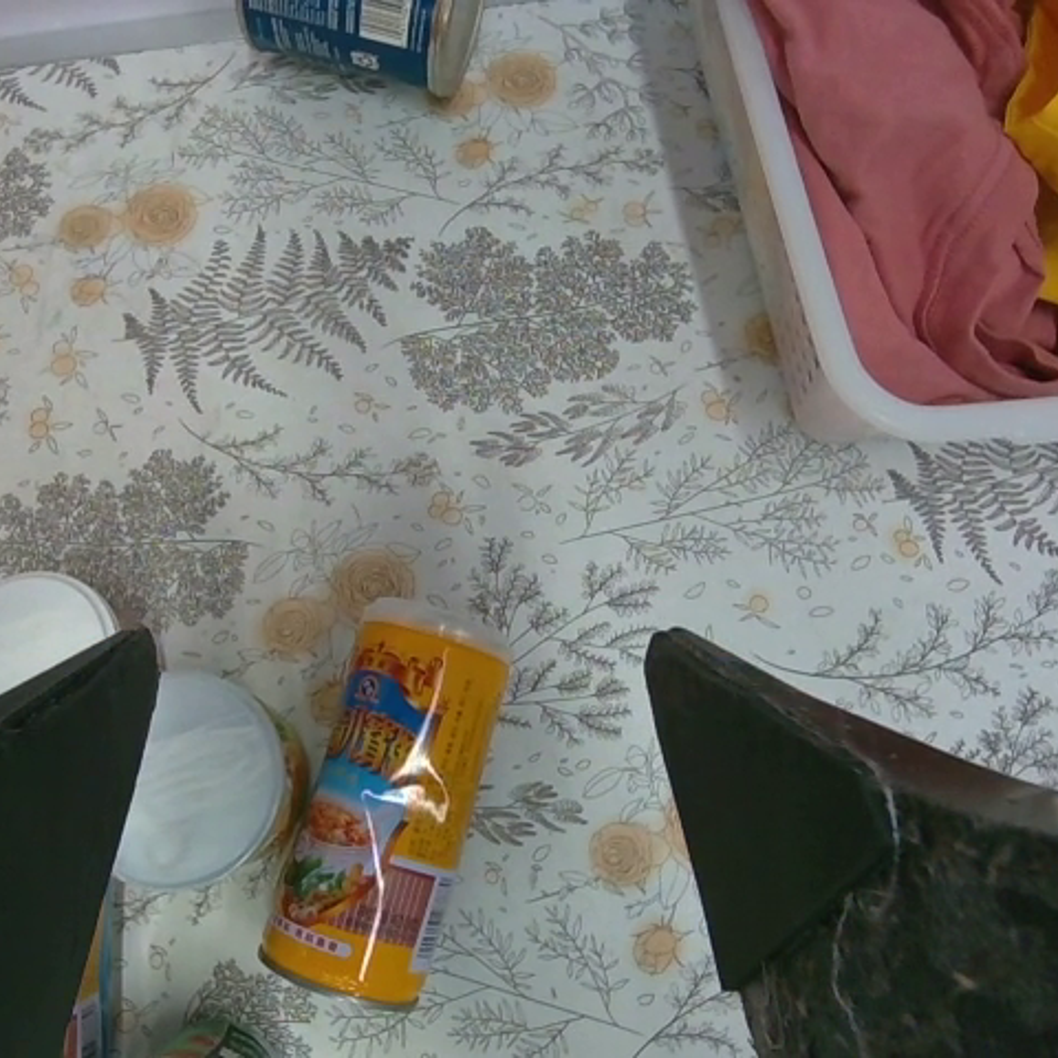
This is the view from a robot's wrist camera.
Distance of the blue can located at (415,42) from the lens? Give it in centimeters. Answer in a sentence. The blue can located at (415,42) sits 42.5 centimeters from the camera.
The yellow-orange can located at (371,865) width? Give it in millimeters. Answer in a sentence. The yellow-orange can located at (371,865) is roughly 58 millimeters across.
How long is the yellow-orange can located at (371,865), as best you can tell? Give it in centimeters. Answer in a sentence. End to end, the yellow-orange can located at (371,865) spans about 14.2 centimeters.
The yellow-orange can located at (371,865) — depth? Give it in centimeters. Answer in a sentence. The z-distance from the camera to the yellow-orange can located at (371,865) is 31.2 centimeters.
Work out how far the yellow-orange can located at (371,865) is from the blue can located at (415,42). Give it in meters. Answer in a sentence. The Euclidean distance from the yellow-orange can located at (371,865) to the blue can located at (415,42) measures 0.382 meters.
